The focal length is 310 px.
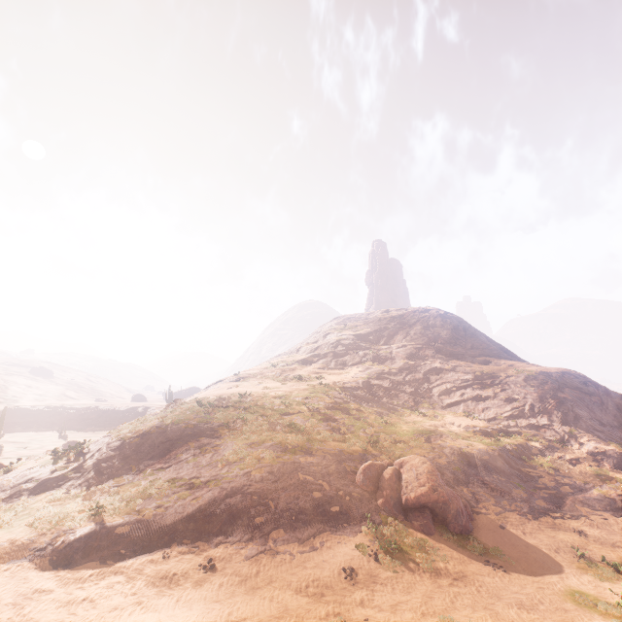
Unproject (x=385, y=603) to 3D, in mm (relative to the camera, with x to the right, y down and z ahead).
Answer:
(2544, 9992, 10641)

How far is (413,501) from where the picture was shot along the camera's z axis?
15.2 m

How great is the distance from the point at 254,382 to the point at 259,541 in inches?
808

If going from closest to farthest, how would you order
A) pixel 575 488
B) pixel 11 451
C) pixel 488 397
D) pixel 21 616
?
pixel 21 616
pixel 575 488
pixel 488 397
pixel 11 451

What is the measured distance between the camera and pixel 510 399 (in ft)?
101

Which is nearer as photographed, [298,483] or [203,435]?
[298,483]

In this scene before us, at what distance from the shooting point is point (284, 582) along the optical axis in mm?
11438

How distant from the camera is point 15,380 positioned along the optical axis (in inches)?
2950

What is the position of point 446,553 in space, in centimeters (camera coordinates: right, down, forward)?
(583, 1043, 1338)

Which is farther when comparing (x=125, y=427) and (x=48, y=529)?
(x=125, y=427)

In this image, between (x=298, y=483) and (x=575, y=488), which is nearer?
(x=298, y=483)

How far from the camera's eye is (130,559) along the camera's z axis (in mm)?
12562

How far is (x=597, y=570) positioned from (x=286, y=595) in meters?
12.9

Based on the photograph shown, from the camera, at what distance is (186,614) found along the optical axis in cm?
992

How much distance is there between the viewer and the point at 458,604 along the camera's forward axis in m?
10.6

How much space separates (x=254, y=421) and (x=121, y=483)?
848cm

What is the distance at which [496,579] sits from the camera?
39.5 feet

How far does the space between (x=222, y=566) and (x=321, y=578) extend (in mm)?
3897

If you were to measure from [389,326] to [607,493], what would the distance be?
35793 mm

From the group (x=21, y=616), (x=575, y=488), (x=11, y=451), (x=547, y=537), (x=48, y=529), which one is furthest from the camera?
(x=11, y=451)

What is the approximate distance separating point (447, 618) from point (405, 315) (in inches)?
2014

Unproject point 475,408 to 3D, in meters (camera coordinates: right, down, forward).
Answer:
(16.16, 9.58, 30.50)

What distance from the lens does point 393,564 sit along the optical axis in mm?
12461
